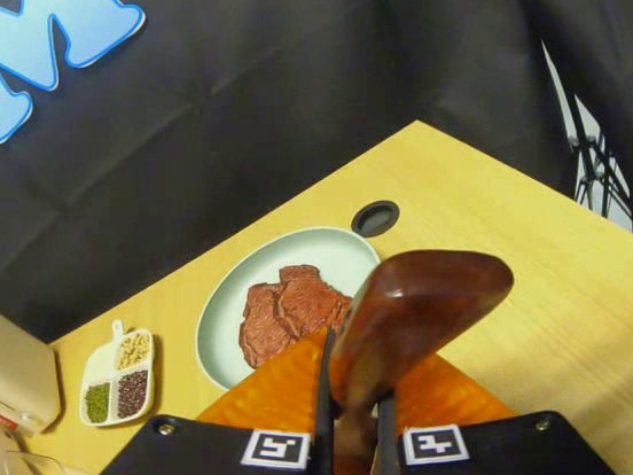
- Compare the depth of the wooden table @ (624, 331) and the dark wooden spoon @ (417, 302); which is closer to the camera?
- the dark wooden spoon
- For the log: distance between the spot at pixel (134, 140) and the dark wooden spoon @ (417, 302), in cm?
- 57.0 cm
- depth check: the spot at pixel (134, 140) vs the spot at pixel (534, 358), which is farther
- the spot at pixel (134, 140)
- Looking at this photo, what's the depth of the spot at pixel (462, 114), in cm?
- 55.1 cm
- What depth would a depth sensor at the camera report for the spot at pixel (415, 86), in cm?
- 55.0 cm
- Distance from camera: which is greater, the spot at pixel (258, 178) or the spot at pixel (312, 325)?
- the spot at pixel (258, 178)
